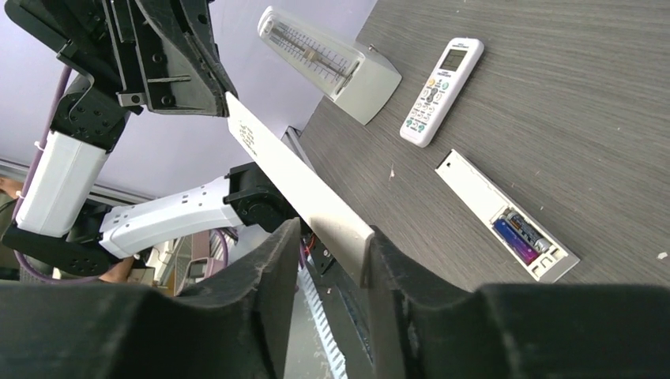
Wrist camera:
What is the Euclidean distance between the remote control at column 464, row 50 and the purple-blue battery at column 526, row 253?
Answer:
That's roughly 9.4 in.
